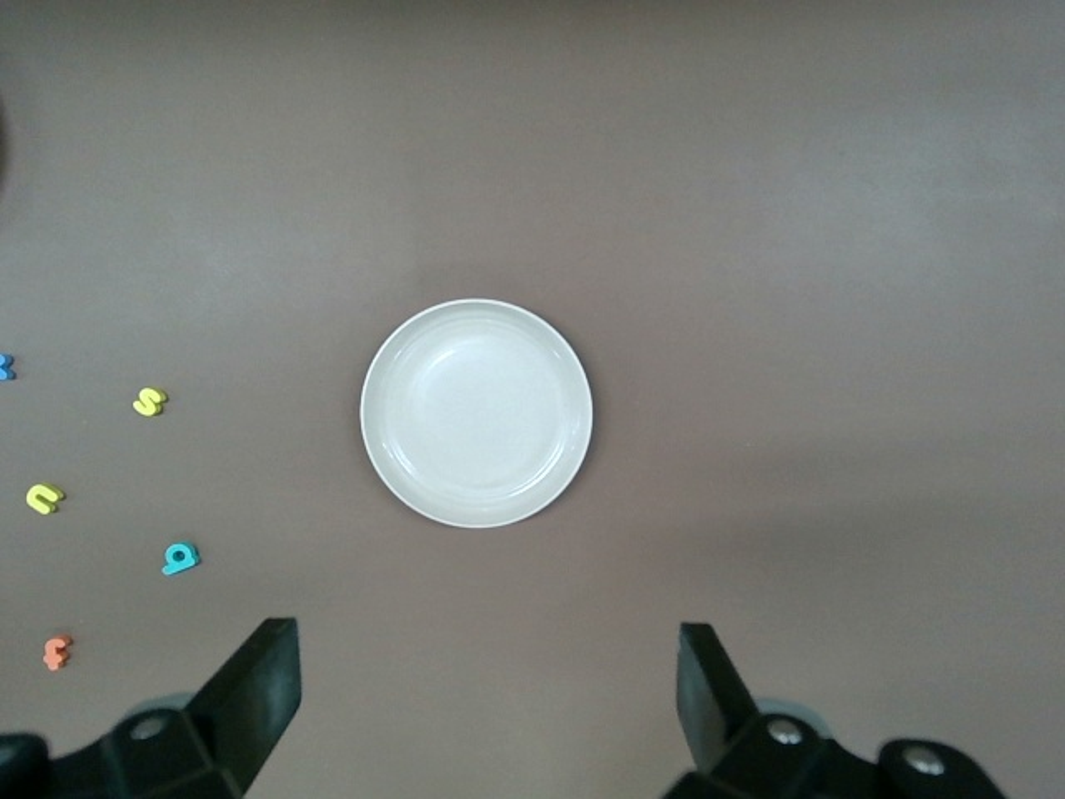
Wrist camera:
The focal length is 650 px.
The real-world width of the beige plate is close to 20.0 centimetres.
